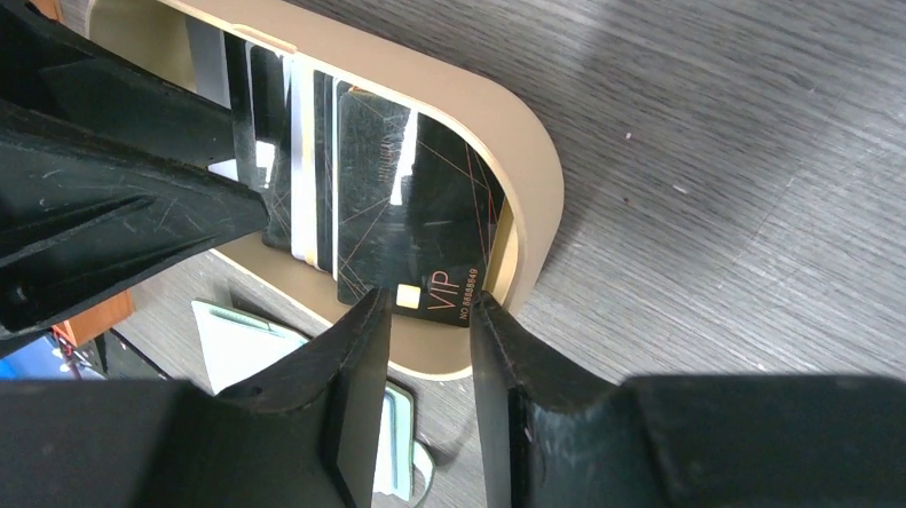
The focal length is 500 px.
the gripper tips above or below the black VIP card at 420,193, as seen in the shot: Below
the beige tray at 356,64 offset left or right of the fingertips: Left 19 mm
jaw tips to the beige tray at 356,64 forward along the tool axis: 42 mm
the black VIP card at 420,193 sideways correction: Left 2 mm
